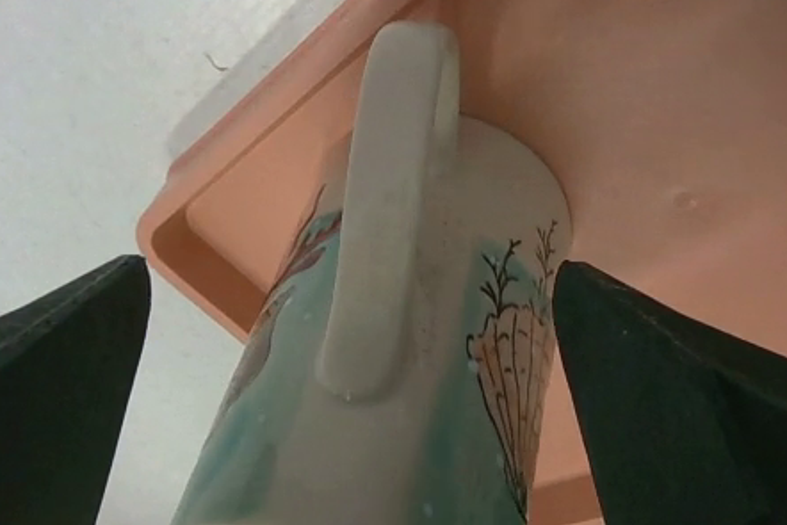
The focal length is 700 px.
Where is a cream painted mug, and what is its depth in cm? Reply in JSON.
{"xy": [362, 476], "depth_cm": 13.3}
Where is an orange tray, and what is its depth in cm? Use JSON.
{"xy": [650, 6], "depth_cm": 19.4}
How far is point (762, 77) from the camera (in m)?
0.20
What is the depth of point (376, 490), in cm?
13.2
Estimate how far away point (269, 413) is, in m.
0.15
